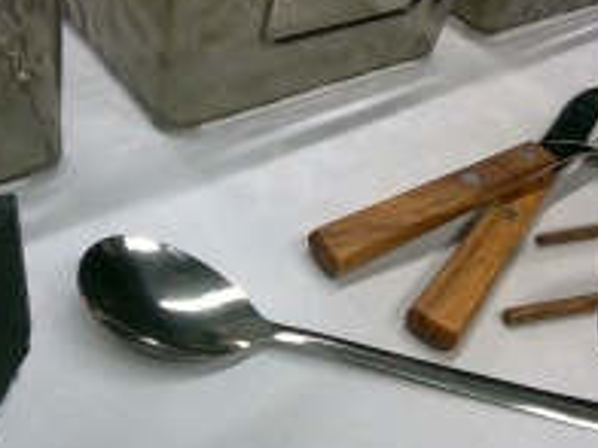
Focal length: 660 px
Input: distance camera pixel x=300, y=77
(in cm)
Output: 25.6 centimetres
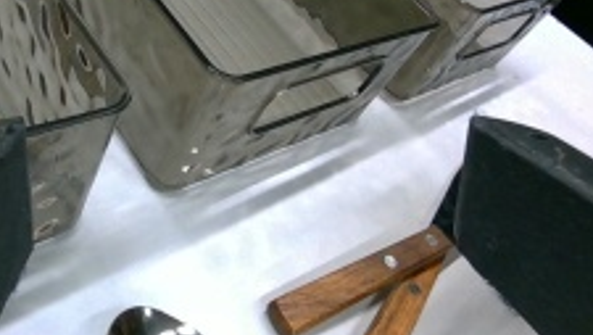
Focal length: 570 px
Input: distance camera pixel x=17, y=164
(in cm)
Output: 8.5 centimetres
